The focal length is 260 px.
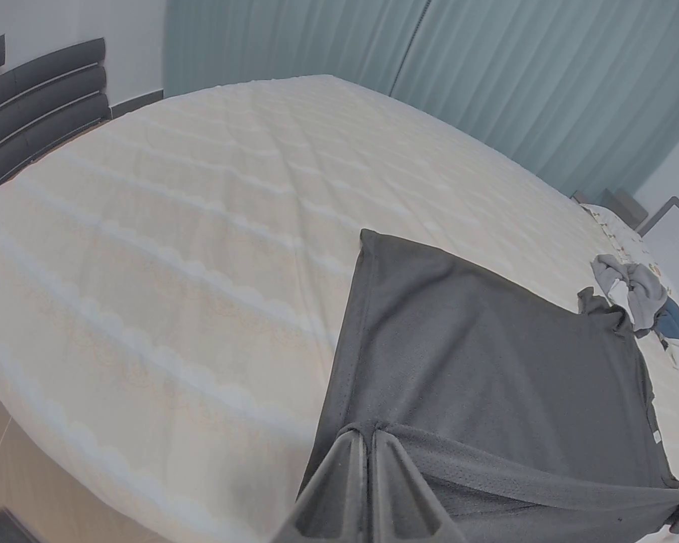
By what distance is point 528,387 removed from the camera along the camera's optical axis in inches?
8.14

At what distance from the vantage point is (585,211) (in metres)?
1.04

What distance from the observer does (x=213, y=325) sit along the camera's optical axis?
186 mm

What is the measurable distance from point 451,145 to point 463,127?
0.80 meters

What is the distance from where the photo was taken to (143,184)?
271 mm

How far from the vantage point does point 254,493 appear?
0.386 feet

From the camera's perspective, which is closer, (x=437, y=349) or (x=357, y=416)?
(x=357, y=416)

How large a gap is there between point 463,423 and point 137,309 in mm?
270

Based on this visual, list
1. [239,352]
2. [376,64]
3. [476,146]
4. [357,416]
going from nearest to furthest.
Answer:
[357,416]
[239,352]
[476,146]
[376,64]

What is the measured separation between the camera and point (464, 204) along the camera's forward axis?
1.477ft

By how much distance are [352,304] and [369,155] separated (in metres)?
0.35

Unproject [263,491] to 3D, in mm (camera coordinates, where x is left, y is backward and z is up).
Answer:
(49, -120, -128)

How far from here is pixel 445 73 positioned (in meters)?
1.18

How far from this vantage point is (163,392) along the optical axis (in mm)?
143

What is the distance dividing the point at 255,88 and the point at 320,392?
81.4 cm

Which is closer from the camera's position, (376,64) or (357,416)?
(357,416)

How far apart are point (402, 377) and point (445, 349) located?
5.6 centimetres

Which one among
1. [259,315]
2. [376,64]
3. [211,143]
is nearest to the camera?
[259,315]

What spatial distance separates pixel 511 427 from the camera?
17.2cm

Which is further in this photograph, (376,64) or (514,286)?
(376,64)

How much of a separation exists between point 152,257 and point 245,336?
0.12m

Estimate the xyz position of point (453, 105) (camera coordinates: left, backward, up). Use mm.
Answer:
(-610, -1265, 957)

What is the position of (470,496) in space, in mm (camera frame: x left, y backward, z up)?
(-85, -120, -149)
